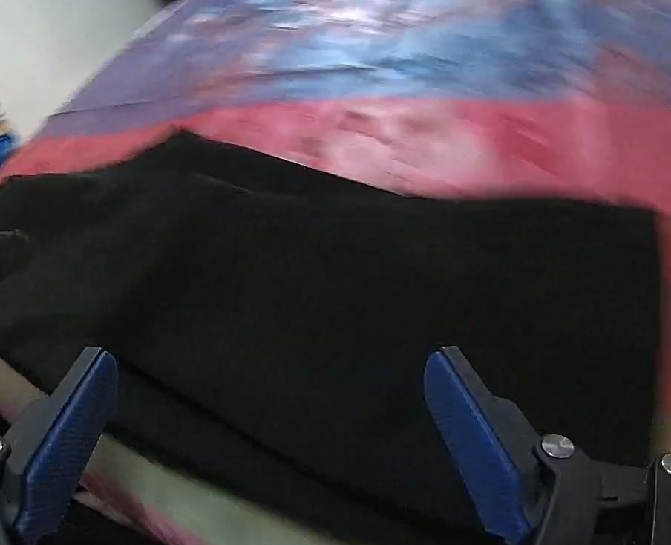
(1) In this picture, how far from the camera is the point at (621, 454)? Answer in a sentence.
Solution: The depth of the point at (621, 454) is 144 millimetres.
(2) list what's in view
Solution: Black folded cloth, colorful sheet underneath, two blue-padded gripper fingers, pale wall
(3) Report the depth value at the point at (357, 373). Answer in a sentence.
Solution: From the look of it, the point at (357, 373) is 204 millimetres from the camera.
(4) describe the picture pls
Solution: A gripper with two blue-padded fingers is over a piece of folded black cloth lying on a multicolored sheet.
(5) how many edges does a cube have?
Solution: 12 edges
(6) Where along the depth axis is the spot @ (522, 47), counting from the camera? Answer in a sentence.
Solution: In camera coordinates, the spot @ (522, 47) has a depth of 336 millimetres.
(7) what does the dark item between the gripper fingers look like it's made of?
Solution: Black fabric
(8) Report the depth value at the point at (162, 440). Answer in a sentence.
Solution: Relative to the camera, the point at (162, 440) sits at a depth of 208 millimetres.
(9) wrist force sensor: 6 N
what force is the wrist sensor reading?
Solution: The wrist force sensor reads 6 N.
